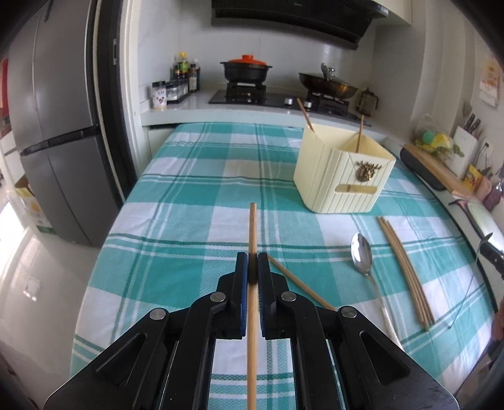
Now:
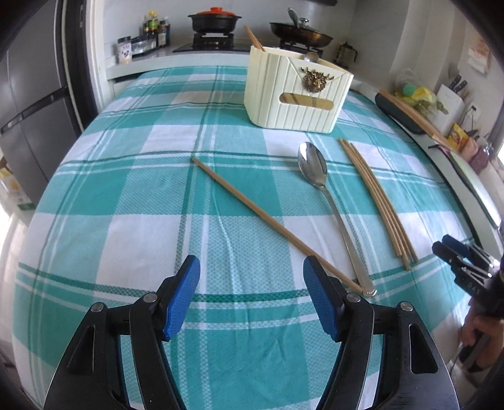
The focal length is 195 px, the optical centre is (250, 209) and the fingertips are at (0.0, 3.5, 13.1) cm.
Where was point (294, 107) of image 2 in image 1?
[345, 195]
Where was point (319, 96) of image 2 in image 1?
[367, 184]
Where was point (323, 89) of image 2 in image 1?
[371, 177]
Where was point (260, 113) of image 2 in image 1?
[316, 201]
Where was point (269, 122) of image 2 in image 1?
[323, 208]
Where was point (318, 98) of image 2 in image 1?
[366, 185]
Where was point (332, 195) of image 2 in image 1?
[375, 280]
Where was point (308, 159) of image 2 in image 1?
[360, 254]
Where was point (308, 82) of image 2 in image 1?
[360, 174]
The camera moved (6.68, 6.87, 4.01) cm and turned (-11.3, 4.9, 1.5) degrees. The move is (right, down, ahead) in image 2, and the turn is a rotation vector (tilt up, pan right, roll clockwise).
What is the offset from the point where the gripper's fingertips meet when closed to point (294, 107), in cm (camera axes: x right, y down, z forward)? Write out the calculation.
Same point in image 1: (345, 195)
Lens distortion: too large to triangulate
Estimated depth ≈ 26.5 cm
Right of the camera ≈ 6.8 cm
Down from the camera ≈ -15.5 cm
From the fingertips = (right, down, depth) - fingertips = (6.8, -15.5, 26.5) - (0.0, 3.5, 13.1) = (6.8, -19.0, 13.4) cm
Is that point where the fingertips would close? no
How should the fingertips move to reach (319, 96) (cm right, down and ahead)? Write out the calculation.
Same point in image 1: (367, 184)
Lens distortion: too large to triangulate
Estimated depth ≈ 25.1 cm
Right of the camera ≈ 10.7 cm
Down from the camera ≈ -17.4 cm
From the fingertips = (right, down, depth) - fingertips = (10.7, -17.4, 25.1) - (0.0, 3.5, 13.1) = (10.7, -20.9, 12.0) cm
Is that point where the fingertips would close? no
